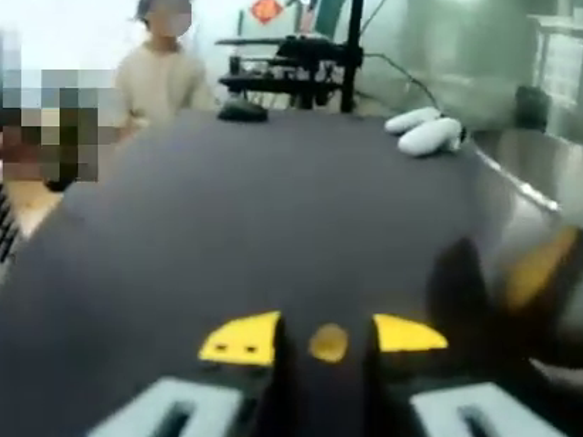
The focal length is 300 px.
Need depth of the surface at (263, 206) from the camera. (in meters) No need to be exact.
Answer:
0.24 meters
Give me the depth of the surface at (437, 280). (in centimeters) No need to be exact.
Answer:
16 centimeters
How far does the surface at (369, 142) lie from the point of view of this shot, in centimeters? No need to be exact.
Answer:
43 centimeters
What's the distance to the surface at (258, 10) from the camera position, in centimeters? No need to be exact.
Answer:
294 centimeters
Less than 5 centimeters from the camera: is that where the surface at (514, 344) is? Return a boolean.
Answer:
false
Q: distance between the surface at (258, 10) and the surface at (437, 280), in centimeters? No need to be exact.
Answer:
377 centimeters
